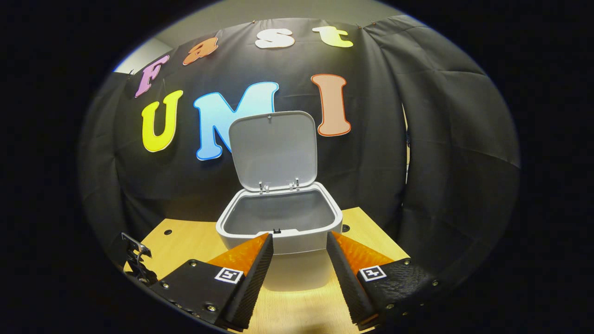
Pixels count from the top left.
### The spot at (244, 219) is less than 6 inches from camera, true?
No.

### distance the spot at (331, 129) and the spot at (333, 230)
45.7 centimetres.

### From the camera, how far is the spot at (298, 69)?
47.9 centimetres.

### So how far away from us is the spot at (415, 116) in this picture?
42.0 centimetres.

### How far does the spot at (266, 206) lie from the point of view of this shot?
33.6 centimetres.

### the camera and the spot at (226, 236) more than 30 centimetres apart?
No.

